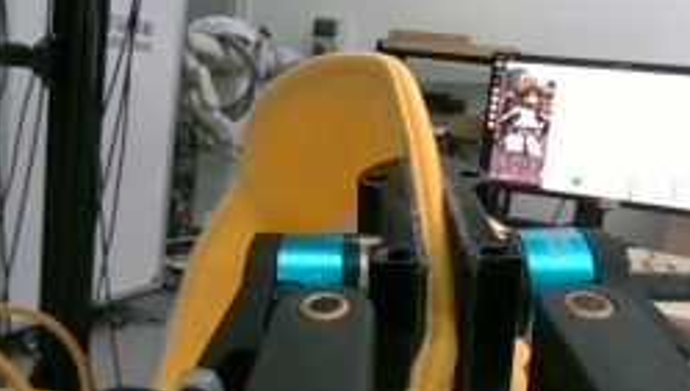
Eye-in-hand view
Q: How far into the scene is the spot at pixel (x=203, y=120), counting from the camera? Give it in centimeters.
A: I'd estimate 274.3 cm.
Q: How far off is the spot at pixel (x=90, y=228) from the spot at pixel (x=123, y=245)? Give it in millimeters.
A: About 1143 mm apart.
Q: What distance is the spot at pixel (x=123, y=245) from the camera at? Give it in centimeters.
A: The camera is 242.1 cm from the spot at pixel (x=123, y=245).
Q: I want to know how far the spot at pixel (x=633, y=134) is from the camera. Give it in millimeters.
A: About 1510 mm.
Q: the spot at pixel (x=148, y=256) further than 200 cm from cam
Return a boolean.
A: True
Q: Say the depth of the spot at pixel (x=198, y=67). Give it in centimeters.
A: About 266.4 cm.
